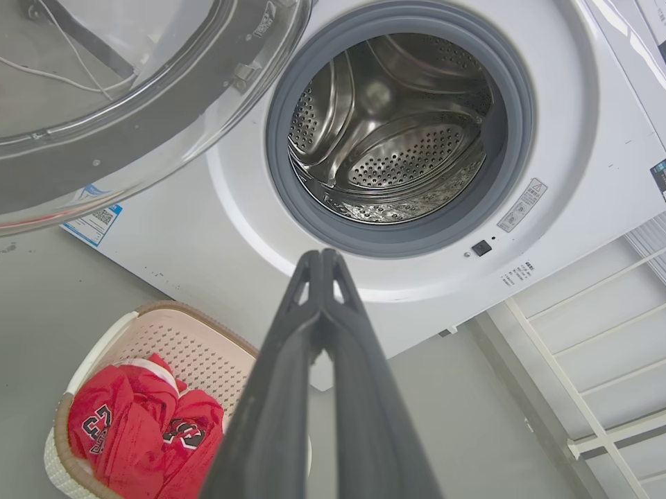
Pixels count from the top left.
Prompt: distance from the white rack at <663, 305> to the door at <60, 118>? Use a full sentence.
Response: The vector from the white rack at <663, 305> to the door at <60, 118> has a length of 2.102 m.

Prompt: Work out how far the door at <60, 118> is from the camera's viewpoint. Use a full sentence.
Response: The door at <60, 118> has a depth from the camera of 0.237 m.

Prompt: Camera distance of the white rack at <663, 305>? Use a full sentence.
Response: From the viewpoint of this photo, the white rack at <663, 305> is 1.482 m away.

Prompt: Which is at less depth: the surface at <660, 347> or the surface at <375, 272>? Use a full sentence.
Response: Between the surface at <375, 272> and the surface at <660, 347>, the nearer to the camera turns out to be the surface at <375, 272>.

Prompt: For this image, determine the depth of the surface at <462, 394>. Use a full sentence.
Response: From the lens, the surface at <462, 394> is about 1.309 m away.

